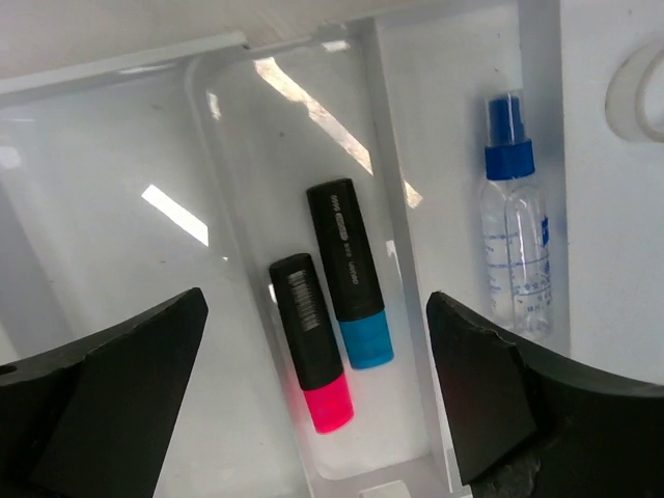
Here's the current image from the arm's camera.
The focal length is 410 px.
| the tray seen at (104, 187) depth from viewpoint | 19.8 cm |
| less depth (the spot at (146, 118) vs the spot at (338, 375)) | the spot at (146, 118) |
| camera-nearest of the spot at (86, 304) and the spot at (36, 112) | the spot at (36, 112) |
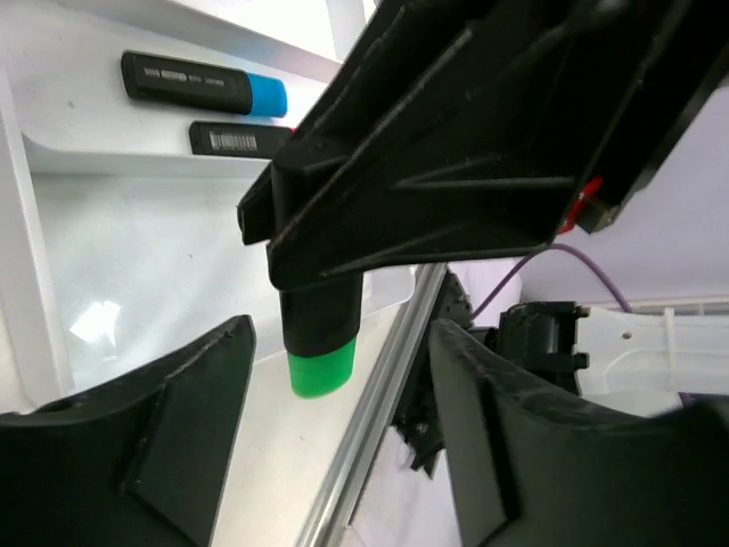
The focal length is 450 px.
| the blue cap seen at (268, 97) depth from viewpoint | 28.3 cm |
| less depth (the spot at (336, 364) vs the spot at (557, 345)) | the spot at (336, 364) |
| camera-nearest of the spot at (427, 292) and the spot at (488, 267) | the spot at (427, 292) |
